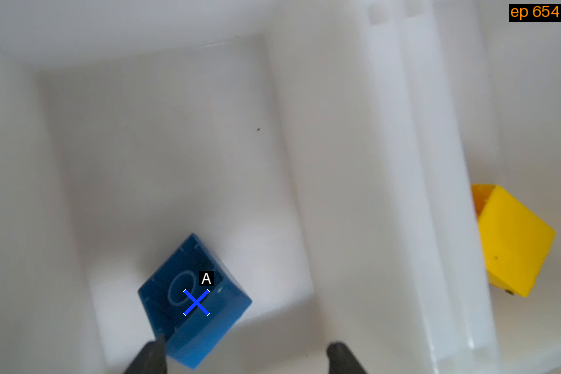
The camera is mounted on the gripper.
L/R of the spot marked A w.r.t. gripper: left
